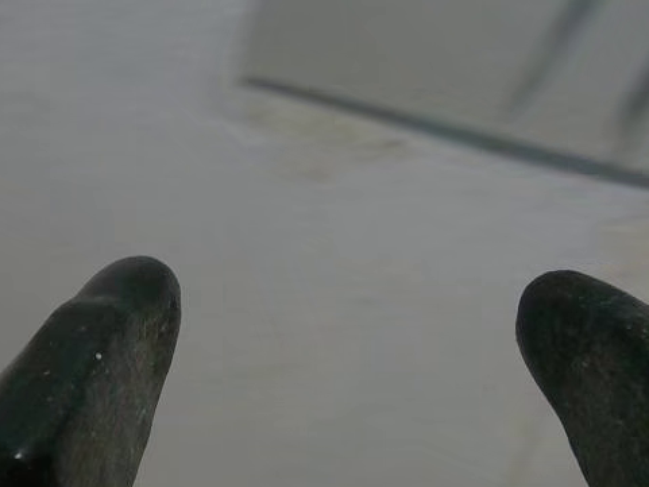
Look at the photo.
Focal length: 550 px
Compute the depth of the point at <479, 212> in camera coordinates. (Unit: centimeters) 33.5 centimeters.
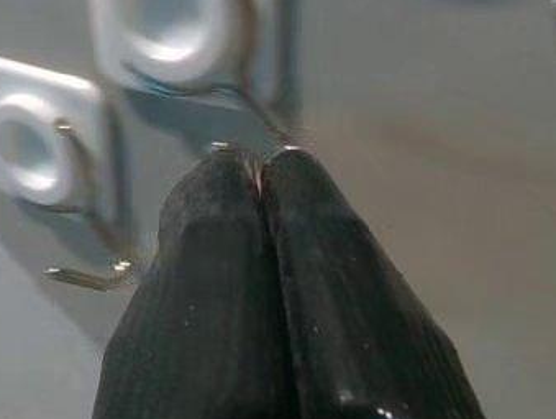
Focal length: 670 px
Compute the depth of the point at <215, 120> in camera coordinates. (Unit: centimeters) 13.9 centimeters.
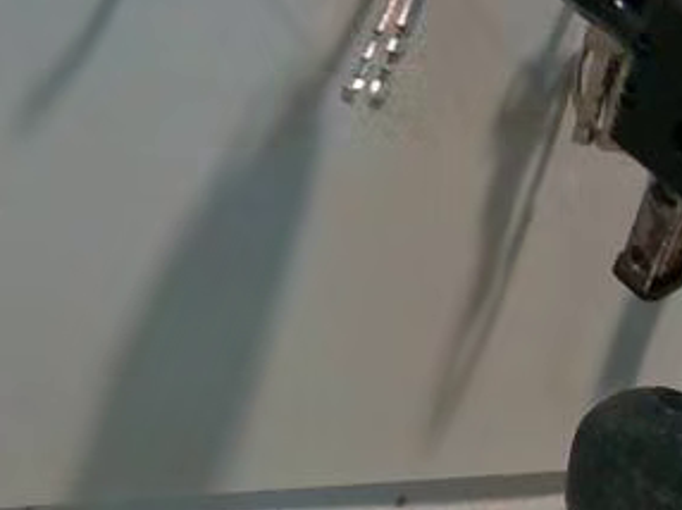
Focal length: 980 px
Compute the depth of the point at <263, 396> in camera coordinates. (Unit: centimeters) 27.6 centimeters.
